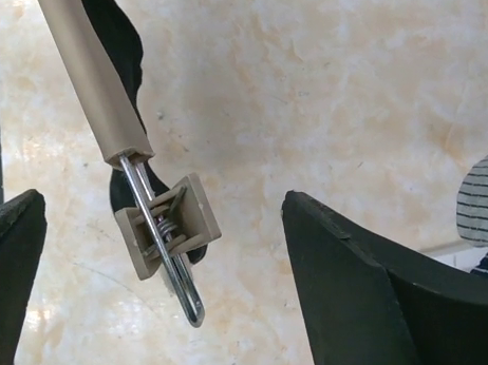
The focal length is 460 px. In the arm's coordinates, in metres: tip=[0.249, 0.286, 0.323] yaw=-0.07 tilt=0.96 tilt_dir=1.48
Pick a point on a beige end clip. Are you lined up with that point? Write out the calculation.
Beige end clip: at (169, 227)
Going straight down, the gripper lands at: (166, 200)
Offset right in the picture ≈ 0.001 m
Offset up in the picture ≈ -0.007 m
Picture right, in the arm's axes = (cos(yaw), sin(yaw)) = (cos(-0.07), sin(-0.07)) = (0.998, -0.070)
Picture up, in the arm's axes = (-sin(yaw), cos(yaw)) = (0.070, 0.998)
Move = offset right × picture right + offset up × picture up = 0.001 × (0.998, -0.070) + (-0.007) × (0.070, 0.998) = (0.001, -0.007) m
Target = tip + move = (0.249, 0.286) + (0.001, -0.007) = (0.250, 0.279) m
Length of the move = √(0.001² + (-0.007)²) = 0.007 m
Lined up (within 0.02 m)? 0.007 < 0.02, so yes
